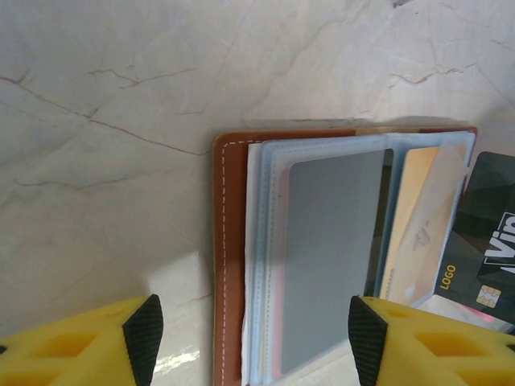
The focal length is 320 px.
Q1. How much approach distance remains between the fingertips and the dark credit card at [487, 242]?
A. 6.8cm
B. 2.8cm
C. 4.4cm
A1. A

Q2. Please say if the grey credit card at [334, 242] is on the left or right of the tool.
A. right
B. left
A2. A

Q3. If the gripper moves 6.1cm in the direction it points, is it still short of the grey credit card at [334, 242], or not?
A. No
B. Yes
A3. A

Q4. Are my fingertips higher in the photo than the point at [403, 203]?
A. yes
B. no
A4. B

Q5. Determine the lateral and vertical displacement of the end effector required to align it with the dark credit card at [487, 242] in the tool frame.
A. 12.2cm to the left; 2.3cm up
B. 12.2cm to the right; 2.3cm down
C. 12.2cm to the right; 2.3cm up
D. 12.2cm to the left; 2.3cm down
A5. B

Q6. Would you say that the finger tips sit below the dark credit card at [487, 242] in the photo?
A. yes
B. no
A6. A

